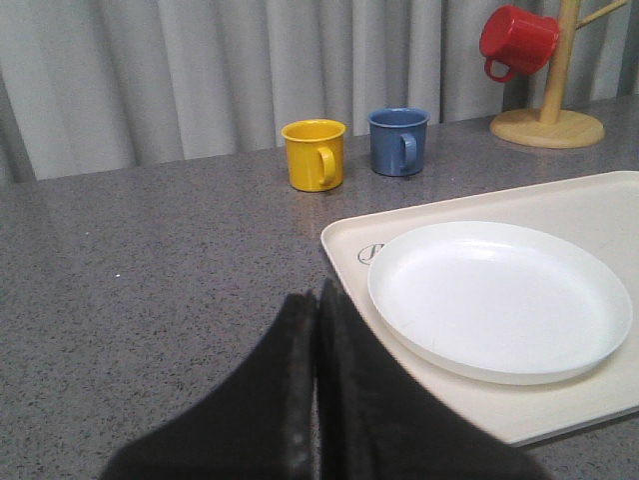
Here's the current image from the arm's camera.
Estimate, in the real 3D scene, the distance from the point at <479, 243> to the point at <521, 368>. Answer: Straight line: 14.7cm.
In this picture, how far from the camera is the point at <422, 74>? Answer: Somewhere near 75.6cm.
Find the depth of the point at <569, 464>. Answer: The camera is 26.2cm from the point at <569, 464>.
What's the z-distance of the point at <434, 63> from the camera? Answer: 75.3cm or so.
